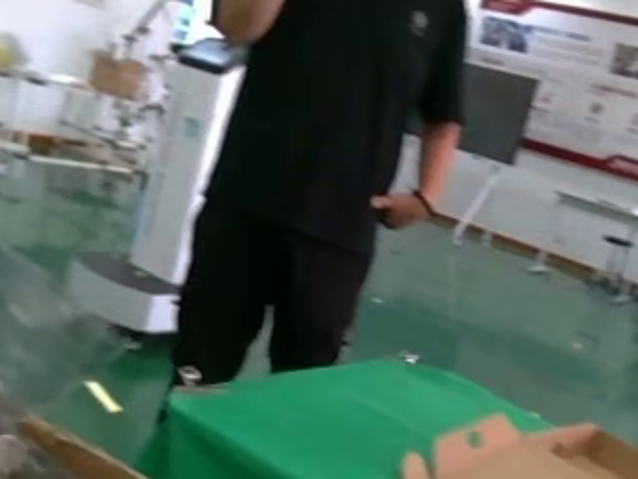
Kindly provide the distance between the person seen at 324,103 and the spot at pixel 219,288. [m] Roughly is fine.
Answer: 0.5 m.
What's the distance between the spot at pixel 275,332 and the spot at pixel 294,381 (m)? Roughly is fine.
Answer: 0.6 m.
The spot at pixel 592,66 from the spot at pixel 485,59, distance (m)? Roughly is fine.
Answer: 1.2 m.
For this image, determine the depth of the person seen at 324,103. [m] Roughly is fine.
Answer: 1.7 m.
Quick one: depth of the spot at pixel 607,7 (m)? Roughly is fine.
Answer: 8.0 m.
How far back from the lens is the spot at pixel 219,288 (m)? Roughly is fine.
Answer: 1.8 m.
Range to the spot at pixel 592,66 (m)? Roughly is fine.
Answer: 8.1 m.
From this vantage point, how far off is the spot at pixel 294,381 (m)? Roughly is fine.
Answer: 1.2 m.
